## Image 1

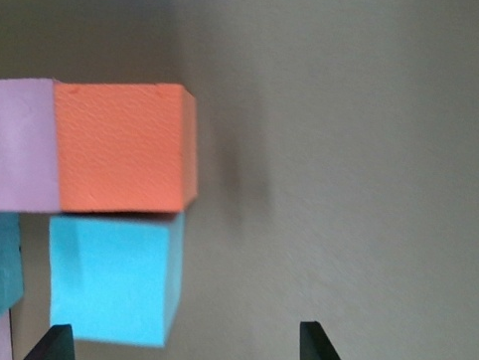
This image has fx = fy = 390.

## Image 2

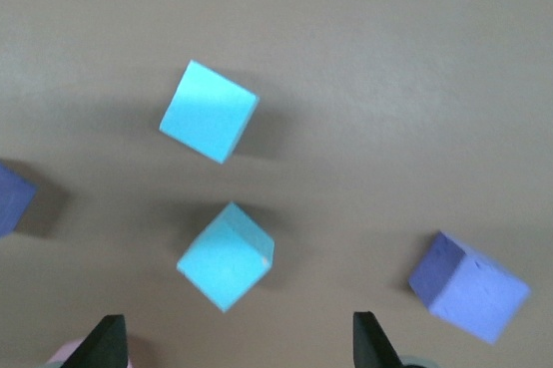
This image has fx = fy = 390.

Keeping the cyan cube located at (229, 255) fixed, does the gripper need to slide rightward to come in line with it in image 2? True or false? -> false
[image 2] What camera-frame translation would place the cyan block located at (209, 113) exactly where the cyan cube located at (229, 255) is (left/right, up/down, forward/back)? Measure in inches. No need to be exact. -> 1 to the right, 5 down, 1 forward
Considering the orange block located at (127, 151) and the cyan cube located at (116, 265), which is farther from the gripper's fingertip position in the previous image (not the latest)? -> orange block
